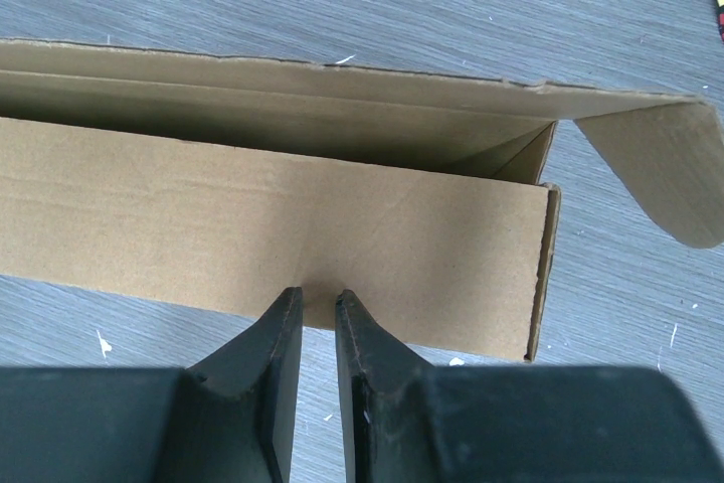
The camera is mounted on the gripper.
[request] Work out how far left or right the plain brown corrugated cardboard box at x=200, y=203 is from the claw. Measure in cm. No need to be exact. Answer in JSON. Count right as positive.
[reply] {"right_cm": -4}
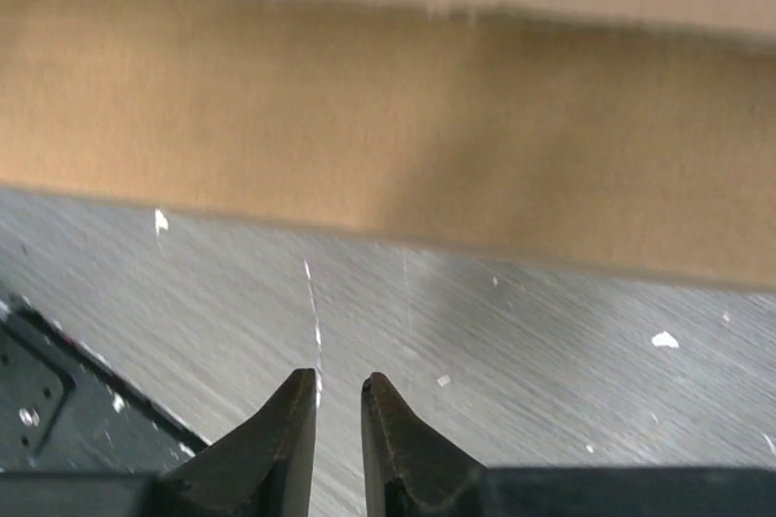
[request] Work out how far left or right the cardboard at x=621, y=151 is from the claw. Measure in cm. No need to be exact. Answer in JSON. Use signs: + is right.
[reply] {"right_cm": 5}
